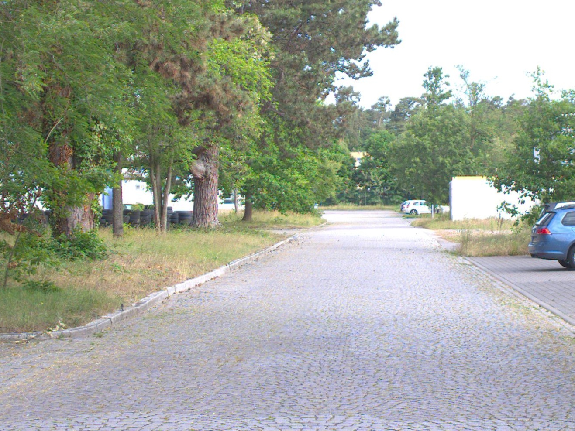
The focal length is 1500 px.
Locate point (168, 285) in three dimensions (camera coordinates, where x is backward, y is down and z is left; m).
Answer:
(-25.63, 1.18, 2.04)

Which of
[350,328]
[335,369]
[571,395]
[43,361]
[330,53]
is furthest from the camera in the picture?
[330,53]

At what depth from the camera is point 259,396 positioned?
38.7ft

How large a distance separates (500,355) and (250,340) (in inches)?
119

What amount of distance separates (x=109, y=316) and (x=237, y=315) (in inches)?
77.4

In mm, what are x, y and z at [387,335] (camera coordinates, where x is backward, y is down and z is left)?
(-17300, 1380, -1158)

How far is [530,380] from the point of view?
13.1 metres

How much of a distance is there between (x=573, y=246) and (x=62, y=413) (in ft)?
79.4

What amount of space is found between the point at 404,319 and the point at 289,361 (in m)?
5.45

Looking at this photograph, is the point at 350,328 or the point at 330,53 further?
the point at 330,53

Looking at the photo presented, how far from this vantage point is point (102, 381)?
13.3 meters

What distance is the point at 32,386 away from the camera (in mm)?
13395

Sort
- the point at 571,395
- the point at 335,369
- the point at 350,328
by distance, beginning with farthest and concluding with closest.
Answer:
the point at 350,328, the point at 335,369, the point at 571,395

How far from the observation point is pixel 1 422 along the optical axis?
10.8 meters

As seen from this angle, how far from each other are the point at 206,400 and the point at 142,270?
16.1m

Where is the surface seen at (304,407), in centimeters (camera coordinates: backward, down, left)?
(-1112, 142, -13)

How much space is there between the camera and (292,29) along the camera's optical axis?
48.9 m

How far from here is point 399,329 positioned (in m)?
18.3

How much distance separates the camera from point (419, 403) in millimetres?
11506

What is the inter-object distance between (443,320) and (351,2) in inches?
1203

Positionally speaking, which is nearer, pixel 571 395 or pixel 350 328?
pixel 571 395

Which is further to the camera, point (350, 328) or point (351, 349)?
point (350, 328)

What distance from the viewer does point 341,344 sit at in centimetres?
1605
